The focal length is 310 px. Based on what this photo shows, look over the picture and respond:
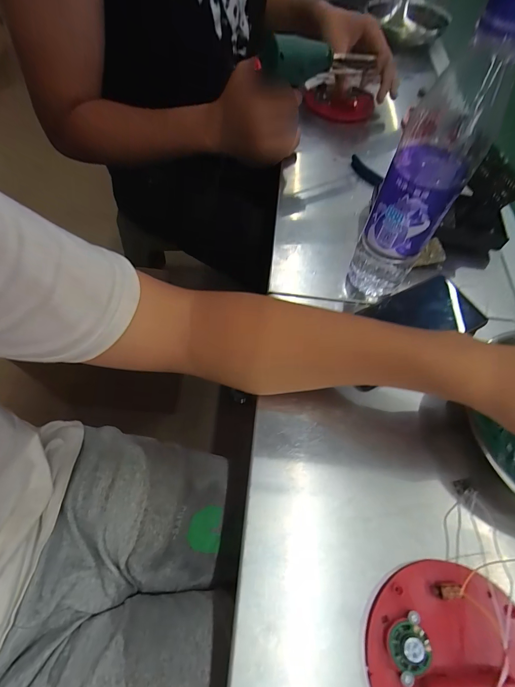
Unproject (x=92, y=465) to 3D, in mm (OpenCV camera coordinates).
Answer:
(-202, 152, 369)

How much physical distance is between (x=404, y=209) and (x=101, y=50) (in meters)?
0.567

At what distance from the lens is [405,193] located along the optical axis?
27.3 cm

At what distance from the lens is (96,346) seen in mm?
227

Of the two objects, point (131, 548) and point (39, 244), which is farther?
point (131, 548)

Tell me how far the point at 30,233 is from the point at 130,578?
36.3cm

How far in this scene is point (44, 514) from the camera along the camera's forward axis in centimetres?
31.7

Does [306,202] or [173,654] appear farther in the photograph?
[306,202]

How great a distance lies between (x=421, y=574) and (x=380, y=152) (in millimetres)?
581

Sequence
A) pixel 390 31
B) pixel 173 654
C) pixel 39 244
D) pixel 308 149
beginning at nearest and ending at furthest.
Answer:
pixel 39 244 < pixel 173 654 < pixel 308 149 < pixel 390 31

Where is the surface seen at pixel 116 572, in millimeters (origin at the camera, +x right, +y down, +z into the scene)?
(-157, 258, 324)

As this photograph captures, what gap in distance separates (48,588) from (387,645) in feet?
1.016

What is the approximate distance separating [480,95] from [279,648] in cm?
40.8

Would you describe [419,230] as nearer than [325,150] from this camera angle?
Yes

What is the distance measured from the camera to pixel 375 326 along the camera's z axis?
24.9 cm

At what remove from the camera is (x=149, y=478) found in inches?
14.61

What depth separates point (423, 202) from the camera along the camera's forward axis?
0.270 m

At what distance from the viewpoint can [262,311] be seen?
28.0 cm

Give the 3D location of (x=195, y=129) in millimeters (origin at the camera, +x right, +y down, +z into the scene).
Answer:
(-99, -333, 533)

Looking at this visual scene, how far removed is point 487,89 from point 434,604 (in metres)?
0.367

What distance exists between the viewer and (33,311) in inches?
7.71

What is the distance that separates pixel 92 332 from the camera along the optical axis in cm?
21.9

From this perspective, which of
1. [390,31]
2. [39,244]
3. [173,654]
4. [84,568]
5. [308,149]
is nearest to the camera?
[39,244]
